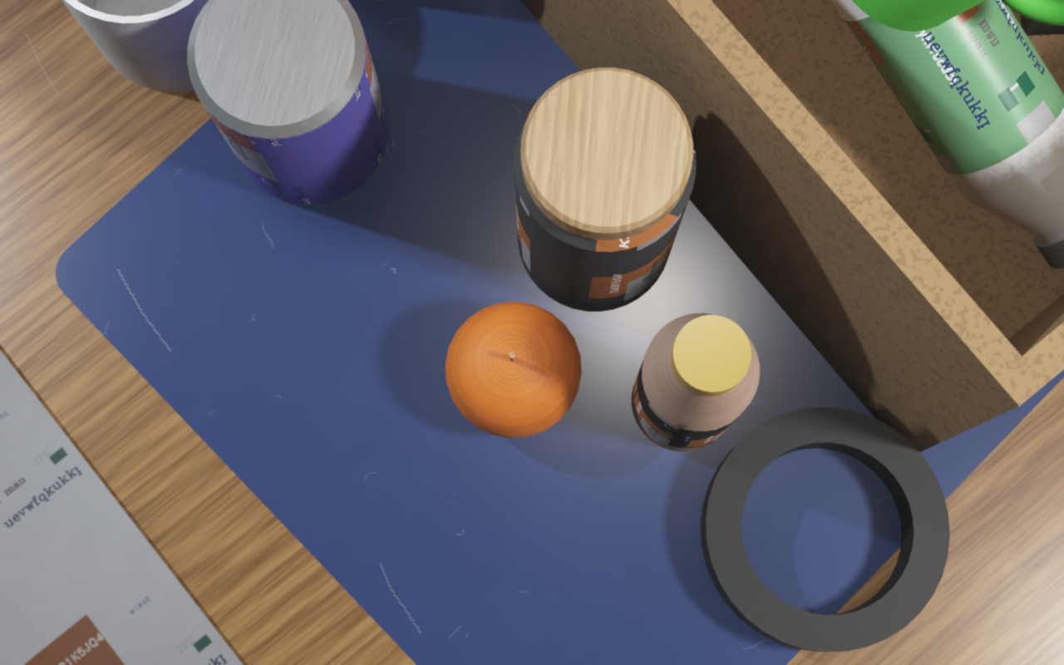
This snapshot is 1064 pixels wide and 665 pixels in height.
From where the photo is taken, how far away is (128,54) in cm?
71.2

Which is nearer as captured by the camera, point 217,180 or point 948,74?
point 948,74

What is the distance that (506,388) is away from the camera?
0.676m

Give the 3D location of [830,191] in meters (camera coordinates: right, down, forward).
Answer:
(0.109, -0.052, 0.575)

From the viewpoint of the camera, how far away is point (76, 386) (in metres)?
0.732

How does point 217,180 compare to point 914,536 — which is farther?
point 217,180

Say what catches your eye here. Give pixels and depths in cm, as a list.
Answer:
- can [291, 93]: 64.2 cm
- bottle [694, 381]: 60.1 cm

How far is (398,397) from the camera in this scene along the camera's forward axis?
730 mm

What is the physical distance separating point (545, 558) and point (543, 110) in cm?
21.9

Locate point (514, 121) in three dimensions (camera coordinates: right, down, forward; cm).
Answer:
(-0.9, -10.1, 75.5)

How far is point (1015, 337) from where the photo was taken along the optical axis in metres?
0.697

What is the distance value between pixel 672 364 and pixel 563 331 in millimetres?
93

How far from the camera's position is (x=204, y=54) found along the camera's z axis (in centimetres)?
64.6

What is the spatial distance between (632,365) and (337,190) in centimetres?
16.0

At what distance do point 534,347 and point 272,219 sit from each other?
0.505 ft

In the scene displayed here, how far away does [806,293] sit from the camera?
68.6 centimetres

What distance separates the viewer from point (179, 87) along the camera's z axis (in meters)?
0.752
